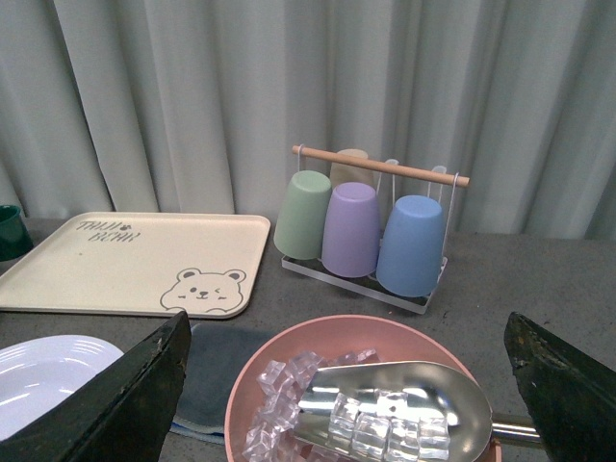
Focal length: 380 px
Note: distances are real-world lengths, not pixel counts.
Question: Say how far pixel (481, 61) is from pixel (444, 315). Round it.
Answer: 39 centimeters

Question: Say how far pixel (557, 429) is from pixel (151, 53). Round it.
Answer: 66 centimeters

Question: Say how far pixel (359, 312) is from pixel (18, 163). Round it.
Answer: 68 centimeters

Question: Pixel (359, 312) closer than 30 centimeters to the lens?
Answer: no

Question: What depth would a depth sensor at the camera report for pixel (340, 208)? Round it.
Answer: 46 centimeters

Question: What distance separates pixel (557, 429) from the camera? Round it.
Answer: 8 centimeters

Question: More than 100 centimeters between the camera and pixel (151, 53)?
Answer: no

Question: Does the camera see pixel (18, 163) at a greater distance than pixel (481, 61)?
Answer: yes

